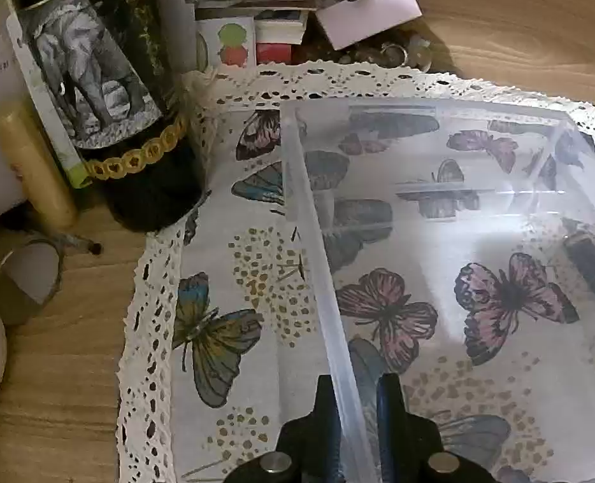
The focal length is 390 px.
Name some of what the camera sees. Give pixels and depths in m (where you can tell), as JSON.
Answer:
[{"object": "clear plastic bin", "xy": [487, 183]}, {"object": "dark wine bottle", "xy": [104, 69], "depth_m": 0.153}]

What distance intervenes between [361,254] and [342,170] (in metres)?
0.047

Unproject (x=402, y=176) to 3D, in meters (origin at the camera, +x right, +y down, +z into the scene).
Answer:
(0.059, -0.038, 0.217)

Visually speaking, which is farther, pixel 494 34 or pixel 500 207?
pixel 494 34

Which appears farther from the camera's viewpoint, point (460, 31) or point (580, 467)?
point (460, 31)

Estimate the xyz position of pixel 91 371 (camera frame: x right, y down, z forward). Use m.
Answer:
(-0.116, 0.066, 0.185)

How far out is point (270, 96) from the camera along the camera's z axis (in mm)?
257

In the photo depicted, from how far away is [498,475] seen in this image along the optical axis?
0.442 feet

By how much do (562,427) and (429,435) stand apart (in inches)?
4.85

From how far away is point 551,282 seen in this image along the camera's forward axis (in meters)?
0.196

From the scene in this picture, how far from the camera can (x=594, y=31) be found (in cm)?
29.1

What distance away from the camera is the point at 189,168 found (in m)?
0.228

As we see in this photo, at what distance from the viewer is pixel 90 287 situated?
0.718 ft

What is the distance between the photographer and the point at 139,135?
0.188m

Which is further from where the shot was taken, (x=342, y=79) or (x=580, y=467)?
(x=342, y=79)

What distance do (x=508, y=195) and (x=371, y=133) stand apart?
11.4 centimetres

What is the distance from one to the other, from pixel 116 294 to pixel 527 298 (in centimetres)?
23.8

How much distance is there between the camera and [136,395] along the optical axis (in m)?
0.171
